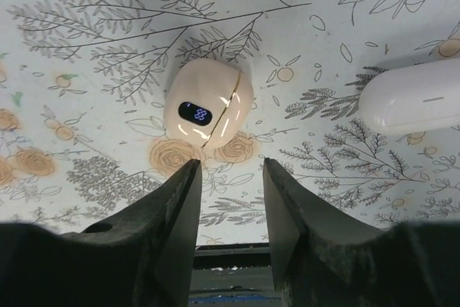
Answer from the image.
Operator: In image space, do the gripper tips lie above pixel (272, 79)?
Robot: no
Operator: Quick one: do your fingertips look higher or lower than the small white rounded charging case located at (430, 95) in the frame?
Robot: lower
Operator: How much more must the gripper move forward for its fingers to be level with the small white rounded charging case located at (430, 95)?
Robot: approx. 40 mm
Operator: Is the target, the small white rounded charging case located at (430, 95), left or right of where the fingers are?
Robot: right
